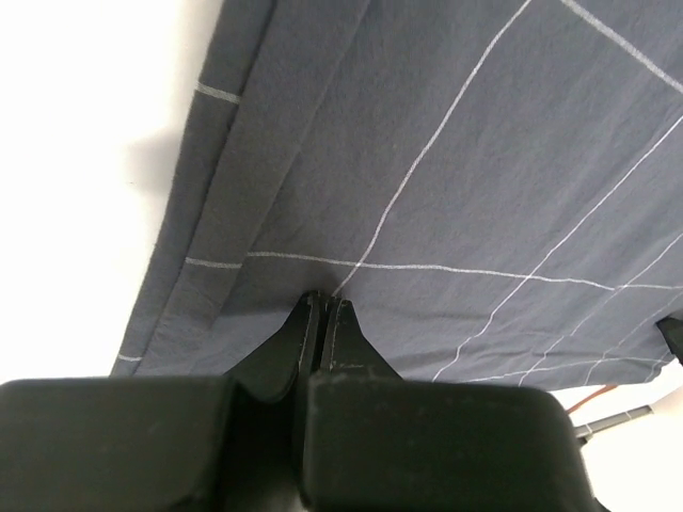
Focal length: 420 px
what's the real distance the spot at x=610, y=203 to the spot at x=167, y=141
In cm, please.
17.3 cm
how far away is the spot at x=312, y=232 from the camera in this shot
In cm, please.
12.6 cm
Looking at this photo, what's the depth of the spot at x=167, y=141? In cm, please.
9.1 cm
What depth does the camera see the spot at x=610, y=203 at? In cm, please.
17.5 cm
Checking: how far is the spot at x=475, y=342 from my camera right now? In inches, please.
8.7 in
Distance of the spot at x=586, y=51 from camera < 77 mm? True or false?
false
